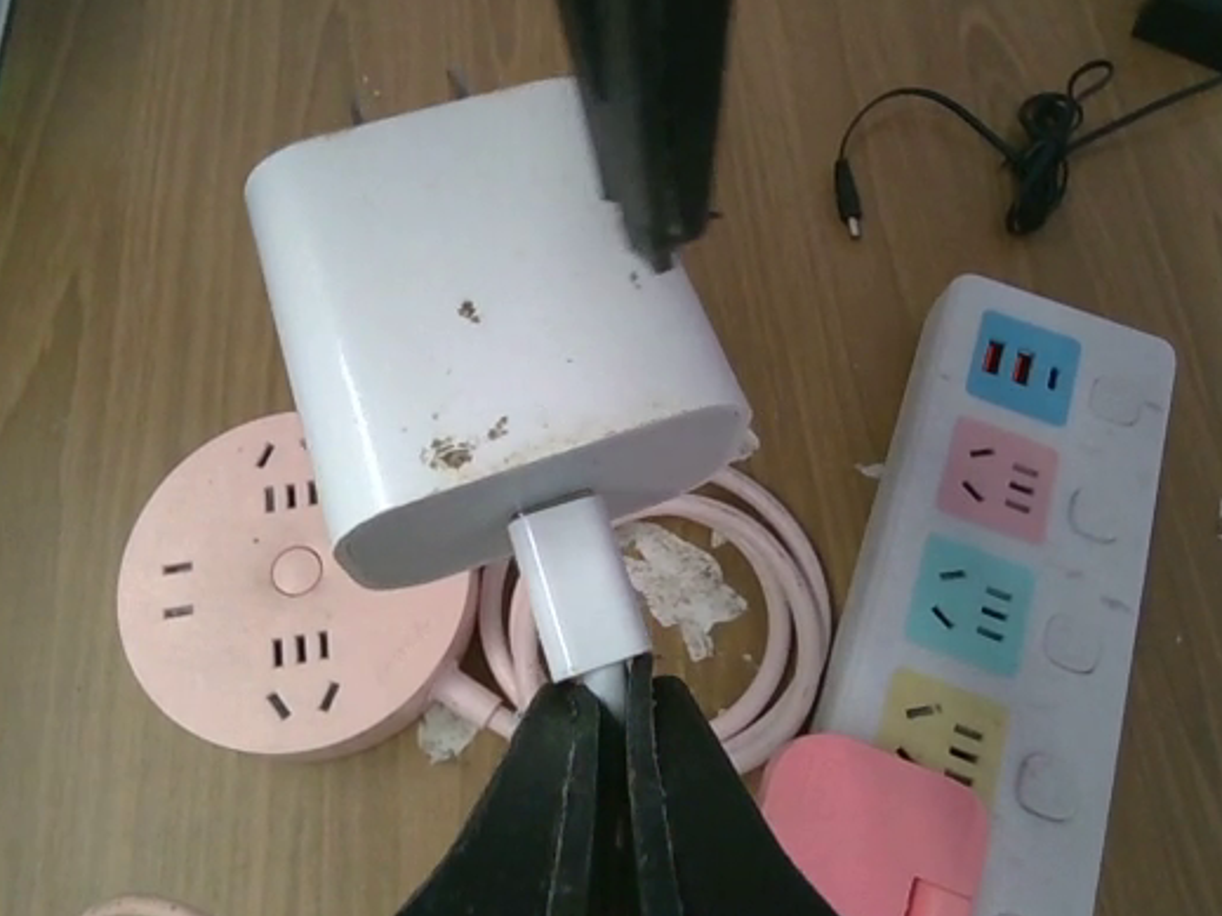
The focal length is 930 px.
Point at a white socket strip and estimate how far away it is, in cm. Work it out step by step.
Location: (985, 639)
Endpoints: (848, 606), (1130, 649)
Span in the image = √((1130 - 848)² + (649 - 606)²) = 285 px
Actual span ≈ 8.2 cm
Distance = focal length · actual span / span in the image = 930 · 8.2 / 285 = 26.8 cm
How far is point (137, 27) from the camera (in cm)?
37.9
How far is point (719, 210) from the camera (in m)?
0.36
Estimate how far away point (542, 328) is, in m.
0.09
